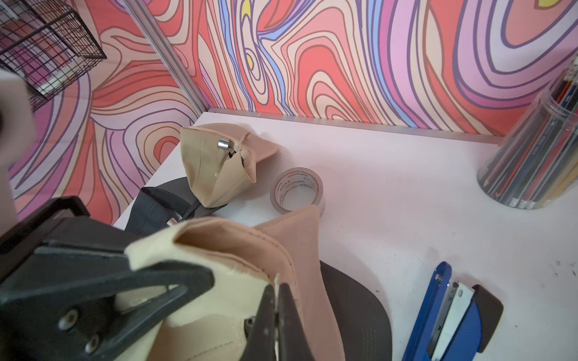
| farther-by the surface at (215, 27) vs the surface at (383, 24) | 141 millimetres. |
| point-to-point distance the surface at (77, 314)–the stapler at pixel (450, 318) | 341 millimetres. |
| the stapler at pixel (450, 318) camera depth | 236 millimetres. |
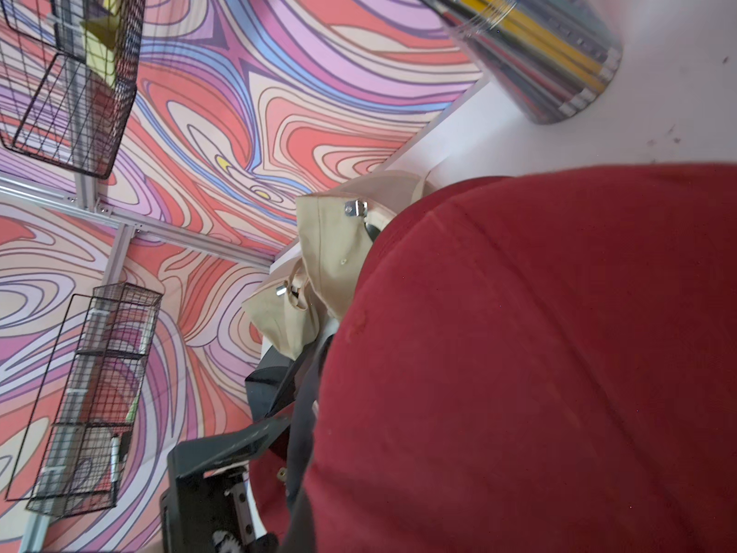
| farther-by the surface at (160, 216) vs the surface at (305, 181) | 98 millimetres. |
| point-to-point distance the surface at (686, 111)–the surface at (96, 102) | 672 millimetres. |
| the surface at (395, 132) camera depth | 541 millimetres. |
